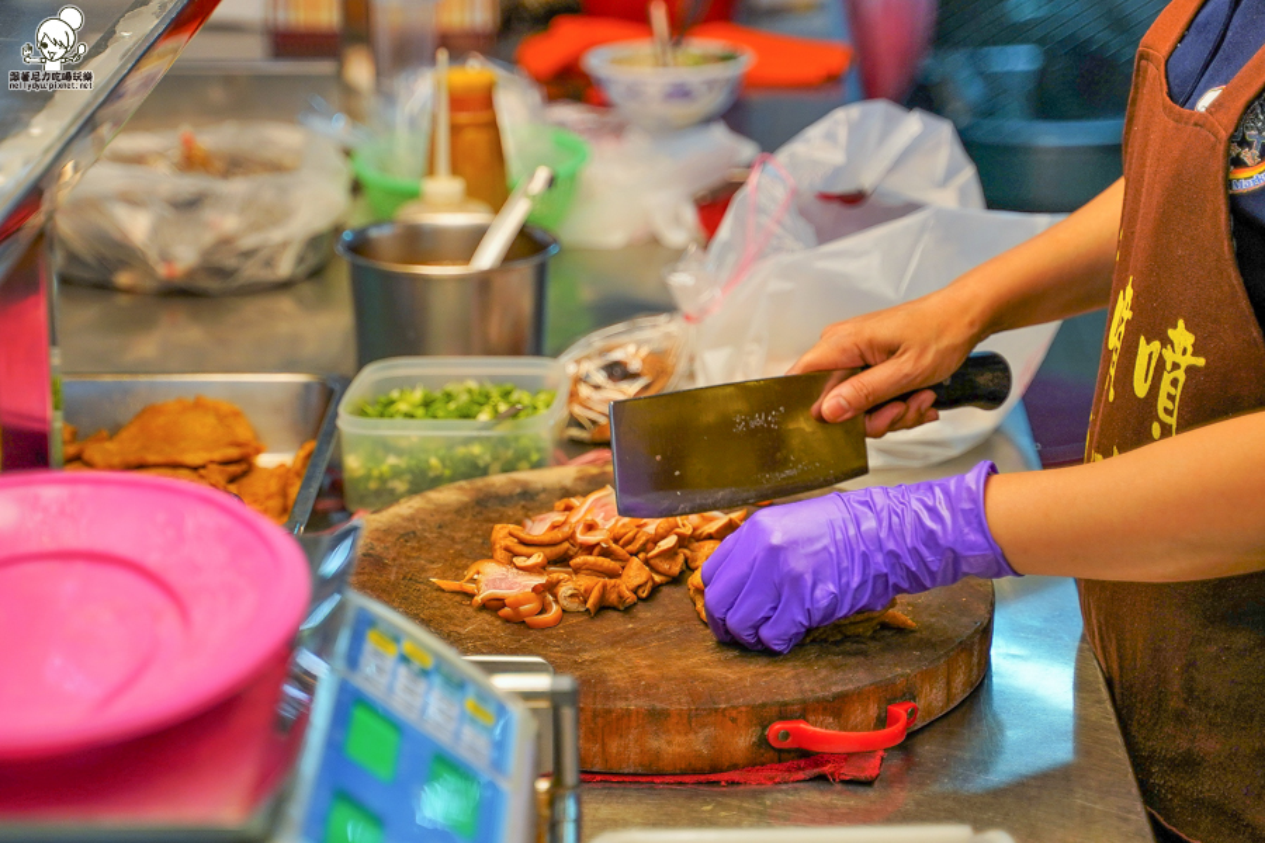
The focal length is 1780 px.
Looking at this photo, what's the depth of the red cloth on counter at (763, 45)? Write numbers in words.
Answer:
two hundred seventy-three centimetres
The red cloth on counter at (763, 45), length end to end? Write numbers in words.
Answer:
forty-nine centimetres
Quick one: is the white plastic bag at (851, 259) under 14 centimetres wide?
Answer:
nope
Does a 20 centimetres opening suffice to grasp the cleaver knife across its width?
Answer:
yep
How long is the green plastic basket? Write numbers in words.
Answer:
twenty-four centimetres
